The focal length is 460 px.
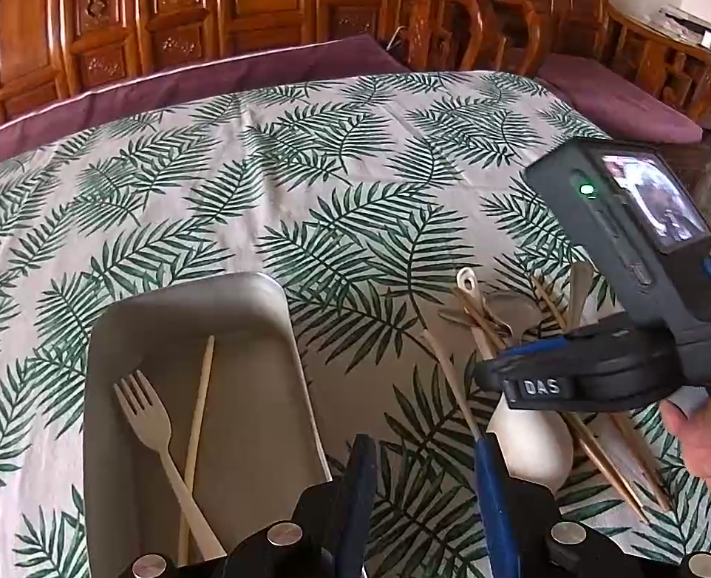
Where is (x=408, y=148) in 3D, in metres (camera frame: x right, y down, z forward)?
(0.055, -0.159, 0.492)

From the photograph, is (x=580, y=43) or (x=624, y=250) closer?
(x=624, y=250)

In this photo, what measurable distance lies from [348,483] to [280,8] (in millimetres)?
1285

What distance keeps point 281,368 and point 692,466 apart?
9.40 inches

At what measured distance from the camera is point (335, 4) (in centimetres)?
109.9

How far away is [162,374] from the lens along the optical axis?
10.92 inches

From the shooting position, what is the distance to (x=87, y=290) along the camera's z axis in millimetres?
336

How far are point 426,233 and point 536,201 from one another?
137mm

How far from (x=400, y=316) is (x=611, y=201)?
19.6 cm

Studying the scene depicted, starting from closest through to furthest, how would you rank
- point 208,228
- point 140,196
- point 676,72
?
point 208,228
point 140,196
point 676,72

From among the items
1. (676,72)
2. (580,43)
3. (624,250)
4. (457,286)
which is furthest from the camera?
(580,43)

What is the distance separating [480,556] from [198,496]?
15.8 centimetres

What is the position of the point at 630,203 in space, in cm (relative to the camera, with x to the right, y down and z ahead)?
(9.5, -3.2, 13.7)

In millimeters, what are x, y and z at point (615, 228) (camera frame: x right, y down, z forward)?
(90, -23, 140)

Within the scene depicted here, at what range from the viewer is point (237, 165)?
0.461 meters

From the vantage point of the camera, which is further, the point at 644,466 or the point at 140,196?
the point at 140,196

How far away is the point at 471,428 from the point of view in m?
0.258

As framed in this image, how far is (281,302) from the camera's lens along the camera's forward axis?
0.262 m

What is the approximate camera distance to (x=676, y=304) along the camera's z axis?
0.124 metres

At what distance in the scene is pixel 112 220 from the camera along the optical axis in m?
0.400

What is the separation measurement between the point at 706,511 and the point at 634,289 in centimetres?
20.4

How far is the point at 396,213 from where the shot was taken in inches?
15.90
